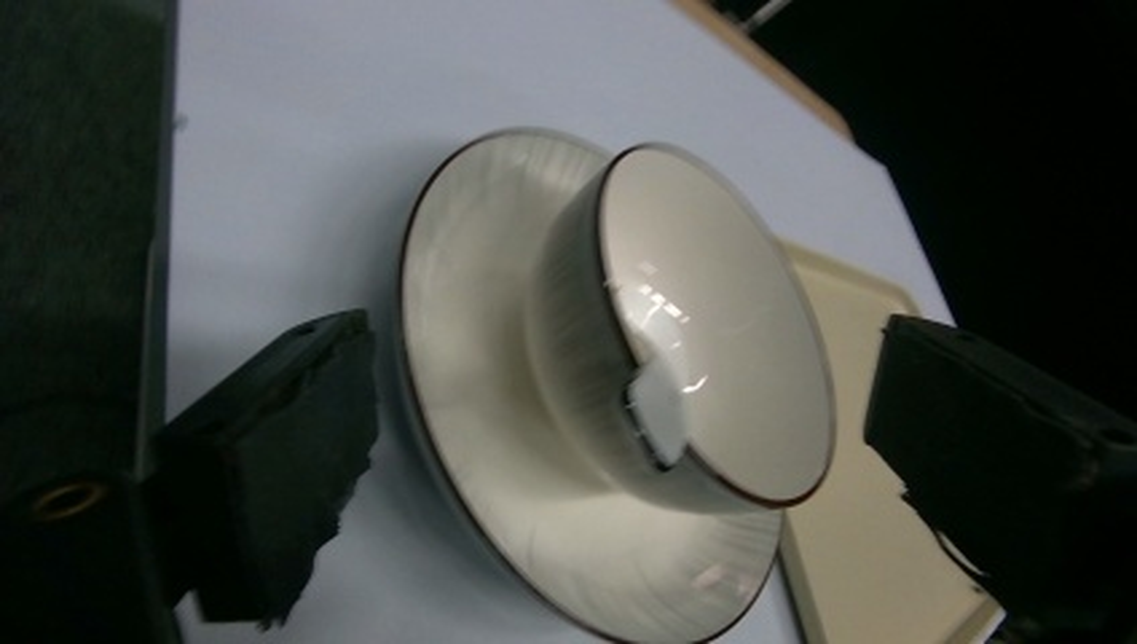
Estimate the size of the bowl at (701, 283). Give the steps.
Physical size ≈ 9.3 cm
Edges: (590, 181), (752, 505)
Size in pixels = √((752 − 590)² + (505 − 181)²) = 362 px
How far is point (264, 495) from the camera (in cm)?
6.4
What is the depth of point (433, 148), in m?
0.22
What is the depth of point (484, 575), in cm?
16.5
